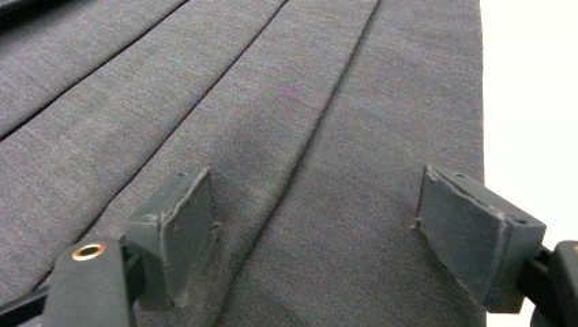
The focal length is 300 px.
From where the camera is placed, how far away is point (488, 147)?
0.116 meters

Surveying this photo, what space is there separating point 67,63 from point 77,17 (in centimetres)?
3.9

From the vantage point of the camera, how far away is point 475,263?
6.7 centimetres

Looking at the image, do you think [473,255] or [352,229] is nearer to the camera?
[473,255]

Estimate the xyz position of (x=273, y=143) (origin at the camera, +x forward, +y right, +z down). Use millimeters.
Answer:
(117, -6, -8)

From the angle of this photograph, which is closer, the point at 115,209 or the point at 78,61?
the point at 115,209

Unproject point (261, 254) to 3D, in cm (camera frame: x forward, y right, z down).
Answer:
(9.7, -0.9, 3.0)

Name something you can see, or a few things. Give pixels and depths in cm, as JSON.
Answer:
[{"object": "pleats", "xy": [239, 102], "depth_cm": 12.9}]

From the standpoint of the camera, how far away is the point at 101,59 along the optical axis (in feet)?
0.486

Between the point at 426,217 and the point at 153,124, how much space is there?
0.358 feet

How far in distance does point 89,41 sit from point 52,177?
8.2 centimetres

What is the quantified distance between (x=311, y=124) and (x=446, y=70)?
69 millimetres

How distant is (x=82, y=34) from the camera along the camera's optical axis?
157 mm

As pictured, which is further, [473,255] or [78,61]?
[78,61]

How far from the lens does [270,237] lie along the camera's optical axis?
10.0cm

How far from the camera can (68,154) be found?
4.68 inches

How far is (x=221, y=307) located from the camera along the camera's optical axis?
0.252 ft

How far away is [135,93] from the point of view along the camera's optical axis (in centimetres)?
13.5
